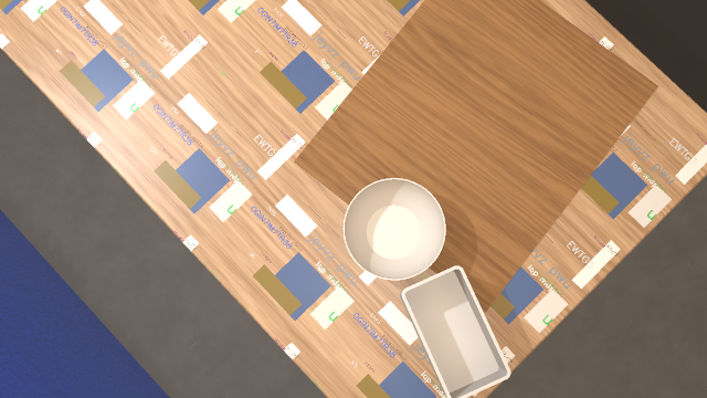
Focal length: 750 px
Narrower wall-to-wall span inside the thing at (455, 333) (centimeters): 6.4
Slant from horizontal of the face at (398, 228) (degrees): 0
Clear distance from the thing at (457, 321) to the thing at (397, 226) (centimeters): 0.8
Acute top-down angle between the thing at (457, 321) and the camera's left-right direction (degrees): 66
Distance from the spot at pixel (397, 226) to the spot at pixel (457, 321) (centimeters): 12.5
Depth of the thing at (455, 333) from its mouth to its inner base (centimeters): 5.2
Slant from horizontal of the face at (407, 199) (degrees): 46
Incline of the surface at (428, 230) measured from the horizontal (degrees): 45
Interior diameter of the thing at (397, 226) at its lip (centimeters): 10.8
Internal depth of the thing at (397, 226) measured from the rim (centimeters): 4.0
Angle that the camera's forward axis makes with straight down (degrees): 8
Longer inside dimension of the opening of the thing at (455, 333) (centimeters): 12.0
